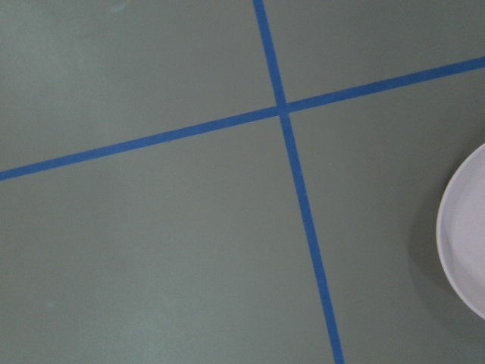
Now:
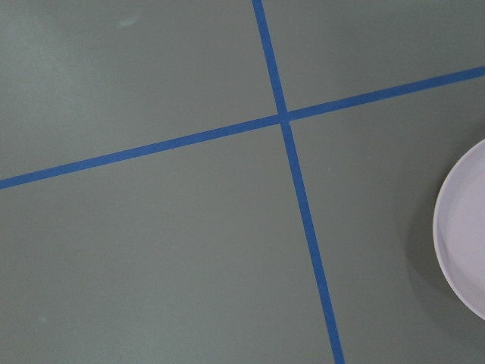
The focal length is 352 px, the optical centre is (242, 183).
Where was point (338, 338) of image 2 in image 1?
[336, 331]
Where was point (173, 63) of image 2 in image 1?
[167, 51]
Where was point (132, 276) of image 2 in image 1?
[133, 268]
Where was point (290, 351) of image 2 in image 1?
[288, 342]
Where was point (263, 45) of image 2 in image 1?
[262, 31]
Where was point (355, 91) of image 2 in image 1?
[359, 80]
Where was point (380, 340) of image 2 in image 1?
[378, 333]
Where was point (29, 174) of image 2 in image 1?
[27, 167]
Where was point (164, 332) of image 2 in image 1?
[164, 322]
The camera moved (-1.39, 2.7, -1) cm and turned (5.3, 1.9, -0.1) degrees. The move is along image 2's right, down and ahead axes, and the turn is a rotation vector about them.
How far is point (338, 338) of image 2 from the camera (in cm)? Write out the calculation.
In image 1: (336, 331)
Lens distortion: small
Without the rotation = (336, 331) rotated by (-5.3, -1.9, 0.1) degrees = (327, 370)
Parallax in y = 370 − 338 = 32 px
Pixels from centre = 370 − 183 = 187 px
Depth = (focal length × move down − pixels from centre × move ahead) / parallax = (352 × 2.7 − 187 × (-1)) / 32 = (950.4 − (-187)) / 32 = 1137.4 / 32 = 35.5 cm
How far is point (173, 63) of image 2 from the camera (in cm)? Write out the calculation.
In image 1: (167, 51)
Lens distortion: small
Without the rotation = (167, 51) rotated by (-5.3, -1.9, 0.1) degrees = (157, 86)
Parallax in y = 86 − 63 = 23 px
Pixels from centre = 86 − 183 = -97 px
Depth = (focal length × move down − pixels from centre × move ahead) / parallax = (352 × 2.7 − (-97) × (-1)) / 23 = (950.4 − 97) / 23 = 853.4 / 23 = 37.1 cm
